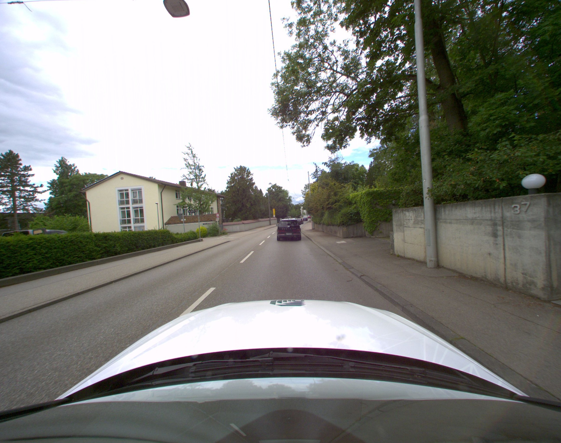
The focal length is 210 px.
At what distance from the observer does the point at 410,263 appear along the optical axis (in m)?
5.94

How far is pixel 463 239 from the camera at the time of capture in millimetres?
4579

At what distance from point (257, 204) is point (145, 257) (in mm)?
36258

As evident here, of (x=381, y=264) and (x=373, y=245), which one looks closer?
(x=381, y=264)

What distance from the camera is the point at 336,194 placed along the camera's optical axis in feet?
58.9

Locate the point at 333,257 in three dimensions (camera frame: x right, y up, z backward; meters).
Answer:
(1.93, -1.44, -8.20)

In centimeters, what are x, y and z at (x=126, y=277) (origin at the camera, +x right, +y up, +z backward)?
(-512, -184, -683)

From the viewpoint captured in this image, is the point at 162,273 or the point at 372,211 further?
the point at 372,211

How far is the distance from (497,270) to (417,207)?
2.56 metres

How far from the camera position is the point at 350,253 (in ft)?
28.2

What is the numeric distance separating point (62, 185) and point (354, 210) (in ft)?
239

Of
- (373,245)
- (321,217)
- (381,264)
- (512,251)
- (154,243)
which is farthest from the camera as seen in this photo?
(321,217)

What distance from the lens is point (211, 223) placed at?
1159 inches

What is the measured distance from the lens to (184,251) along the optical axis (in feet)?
41.5

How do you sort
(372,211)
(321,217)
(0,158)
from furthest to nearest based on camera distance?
1. (0,158)
2. (321,217)
3. (372,211)

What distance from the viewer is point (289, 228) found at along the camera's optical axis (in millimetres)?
15149

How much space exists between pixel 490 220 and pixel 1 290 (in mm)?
11654

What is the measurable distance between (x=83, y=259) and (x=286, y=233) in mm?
10896

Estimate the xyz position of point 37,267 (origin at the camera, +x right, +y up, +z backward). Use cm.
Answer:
(-875, -164, -744)

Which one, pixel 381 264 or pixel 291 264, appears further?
pixel 291 264

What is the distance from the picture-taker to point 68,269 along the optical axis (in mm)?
7945

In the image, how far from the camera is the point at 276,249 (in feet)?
35.9

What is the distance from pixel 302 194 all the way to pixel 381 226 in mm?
59210
